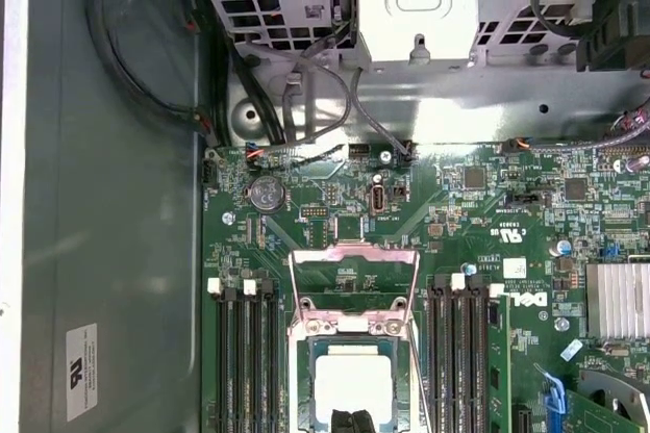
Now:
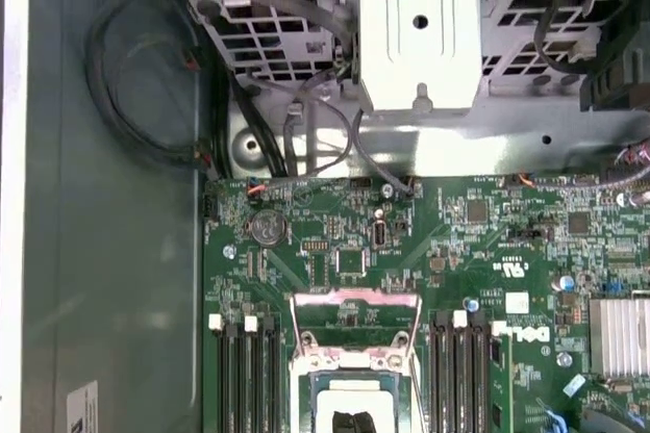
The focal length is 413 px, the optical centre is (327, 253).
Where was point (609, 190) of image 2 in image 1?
[606, 157]
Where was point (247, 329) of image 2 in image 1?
[246, 292]
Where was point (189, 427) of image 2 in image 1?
[187, 391]
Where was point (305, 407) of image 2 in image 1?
[304, 373]
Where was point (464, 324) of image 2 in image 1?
[462, 286]
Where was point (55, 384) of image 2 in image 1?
[55, 318]
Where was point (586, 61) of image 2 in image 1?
[583, 25]
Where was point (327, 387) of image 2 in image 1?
[325, 352]
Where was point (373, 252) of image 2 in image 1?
[371, 218]
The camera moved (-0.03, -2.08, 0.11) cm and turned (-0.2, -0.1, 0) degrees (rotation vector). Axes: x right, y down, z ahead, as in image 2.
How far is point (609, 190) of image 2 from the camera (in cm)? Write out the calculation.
In image 1: (606, 157)
Lens distortion: small
Without the rotation = (606, 157) rotated by (0.2, 0.1, 0) degrees = (607, 155)
Shift in y = 155 - 190 = -35 px
Pixels from centre = 155 - 253 = -98 px
Depth = (focal length * move down - pixels from centre * move ahead) / shift = (413 * (-2.08) - (-98) * 0.11) / (-35) = (-859.04 - (-10.78)) / (-35) = -848.26 / (-35) = 24.2 cm
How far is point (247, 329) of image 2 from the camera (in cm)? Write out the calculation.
In image 1: (246, 292)
Lens distortion: small
Without the rotation = (246, 292) rotated by (0.2, 0.1, 0) degrees = (247, 291)
Shift in y = 291 - 329 = -38 px
Pixels from centre = 291 - 253 = 38 px
Depth = (focal length * move down - pixels from centre * move ahead) / shift = (413 * (-2.08) - 38 * 0.11) / (-38) = (-859.04 - 4.18) / (-38) = -863.22 / (-38) = 22.7 cm
